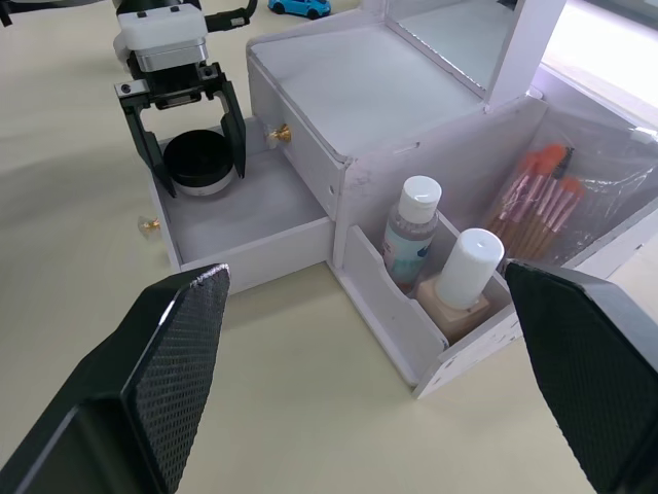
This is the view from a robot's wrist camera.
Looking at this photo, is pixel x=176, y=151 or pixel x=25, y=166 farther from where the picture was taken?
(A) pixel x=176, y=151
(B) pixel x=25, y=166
(B)
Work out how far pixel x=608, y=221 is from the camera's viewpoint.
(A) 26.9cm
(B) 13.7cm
(A)
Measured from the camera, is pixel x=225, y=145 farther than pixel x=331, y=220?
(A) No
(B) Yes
(B)
